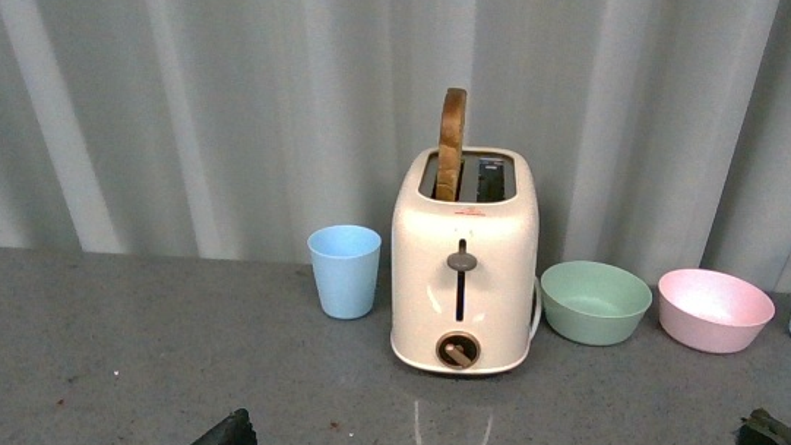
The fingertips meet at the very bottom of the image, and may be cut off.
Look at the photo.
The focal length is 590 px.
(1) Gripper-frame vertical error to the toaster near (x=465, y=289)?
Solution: Down: 16.3 centimetres
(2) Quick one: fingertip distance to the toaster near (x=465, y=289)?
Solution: Approximately 39.4 centimetres
